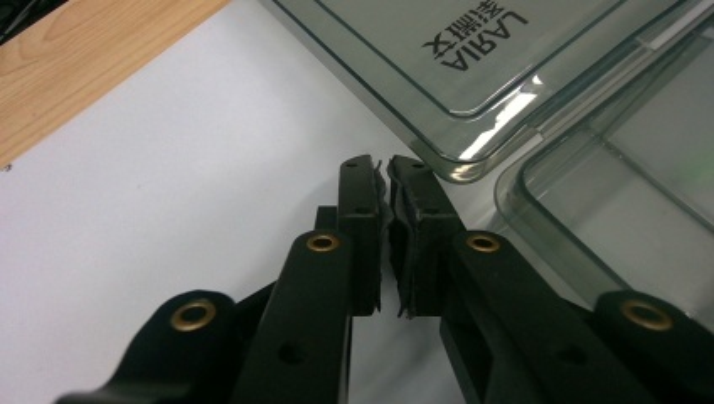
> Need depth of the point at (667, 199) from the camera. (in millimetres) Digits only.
100
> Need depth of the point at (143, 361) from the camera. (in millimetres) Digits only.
51
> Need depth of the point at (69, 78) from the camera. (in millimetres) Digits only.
177
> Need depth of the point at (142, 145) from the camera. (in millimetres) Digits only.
133
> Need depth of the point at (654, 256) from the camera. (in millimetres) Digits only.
95
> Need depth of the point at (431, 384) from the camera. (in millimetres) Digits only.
94
